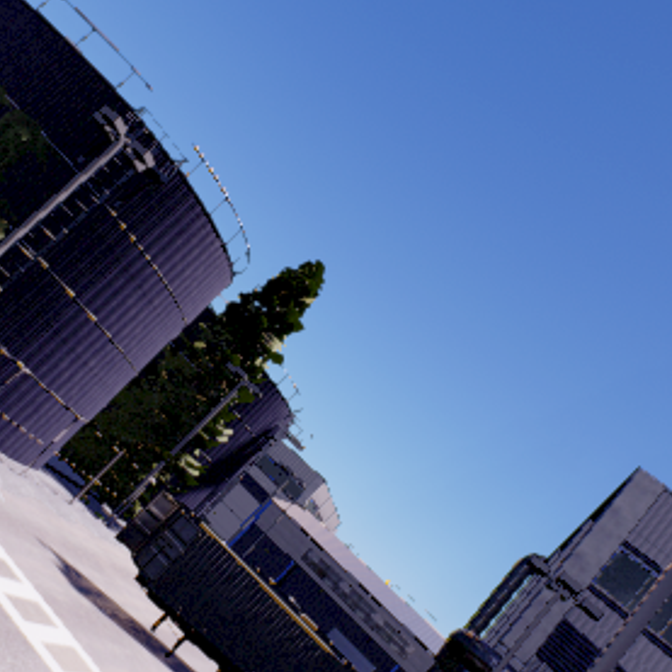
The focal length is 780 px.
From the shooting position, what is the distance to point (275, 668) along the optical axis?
2635cm

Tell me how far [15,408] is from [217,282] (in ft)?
34.0

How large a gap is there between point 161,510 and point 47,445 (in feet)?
29.3

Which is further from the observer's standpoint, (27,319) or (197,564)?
(27,319)

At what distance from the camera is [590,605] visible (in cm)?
2390

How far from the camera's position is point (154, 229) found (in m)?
29.2

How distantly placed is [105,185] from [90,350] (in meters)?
6.59

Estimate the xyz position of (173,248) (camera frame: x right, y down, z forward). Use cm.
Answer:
(-662, -351, 3021)

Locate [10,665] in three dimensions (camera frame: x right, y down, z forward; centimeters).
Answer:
(-580, 580, 1334)

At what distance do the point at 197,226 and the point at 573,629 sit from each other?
63.7 feet

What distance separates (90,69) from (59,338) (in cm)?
996

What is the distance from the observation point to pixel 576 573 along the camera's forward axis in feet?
86.2

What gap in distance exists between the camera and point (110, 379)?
32.1m

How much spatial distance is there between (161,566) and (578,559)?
13.4 m

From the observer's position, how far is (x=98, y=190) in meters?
27.4

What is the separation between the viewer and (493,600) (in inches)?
1886

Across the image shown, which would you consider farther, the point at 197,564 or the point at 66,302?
the point at 66,302

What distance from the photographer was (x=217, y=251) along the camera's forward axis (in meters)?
32.3

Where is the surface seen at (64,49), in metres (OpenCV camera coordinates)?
(-9.90, -10.35, 26.73)

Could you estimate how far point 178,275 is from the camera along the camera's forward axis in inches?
1229
